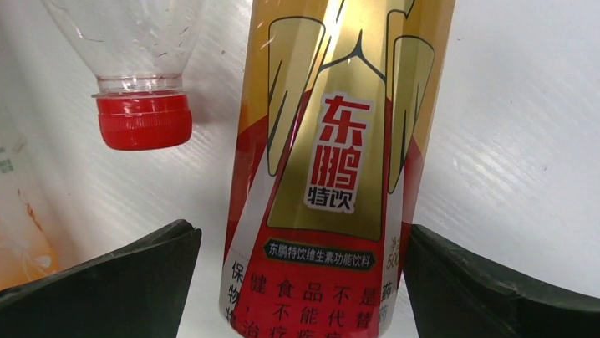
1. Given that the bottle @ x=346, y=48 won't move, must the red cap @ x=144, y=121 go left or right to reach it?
right
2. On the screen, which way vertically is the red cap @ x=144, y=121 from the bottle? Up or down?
down
